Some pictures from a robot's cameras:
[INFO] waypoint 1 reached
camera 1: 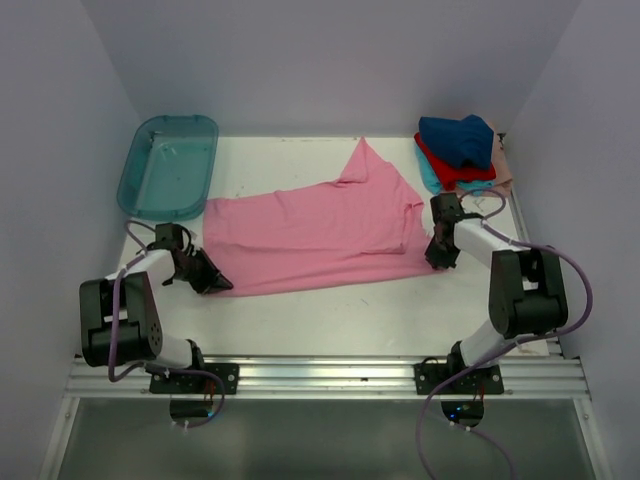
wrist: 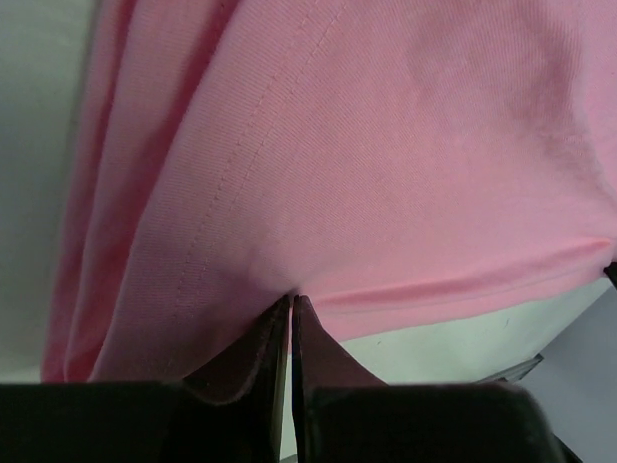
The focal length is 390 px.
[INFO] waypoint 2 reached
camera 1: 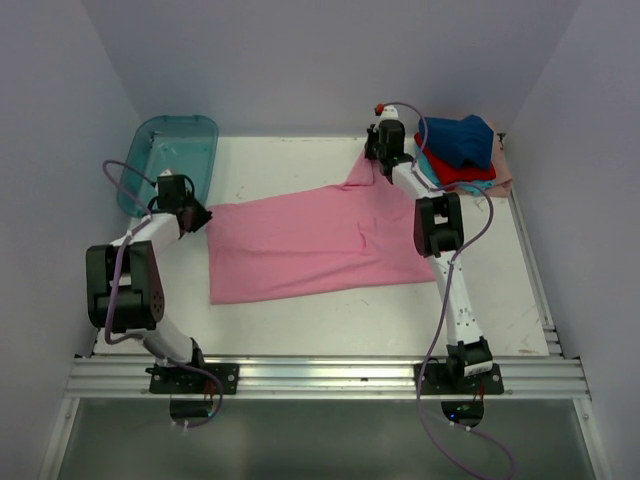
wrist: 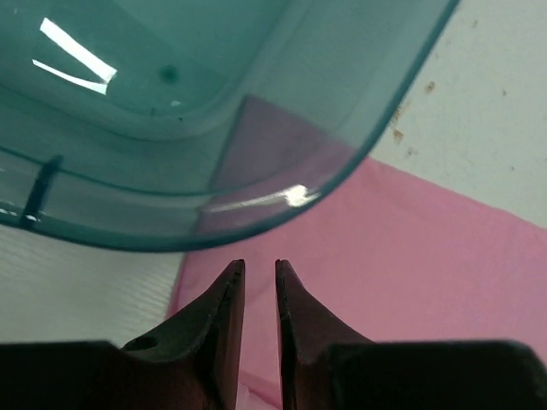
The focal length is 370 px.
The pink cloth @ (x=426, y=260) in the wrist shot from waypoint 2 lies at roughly 25 centimetres from the camera.
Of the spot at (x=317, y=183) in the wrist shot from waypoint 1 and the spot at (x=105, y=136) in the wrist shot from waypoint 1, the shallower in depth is the spot at (x=105, y=136) in the wrist shot from waypoint 1.
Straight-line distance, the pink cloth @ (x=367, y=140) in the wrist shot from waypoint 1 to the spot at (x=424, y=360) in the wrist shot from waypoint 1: 25 centimetres.
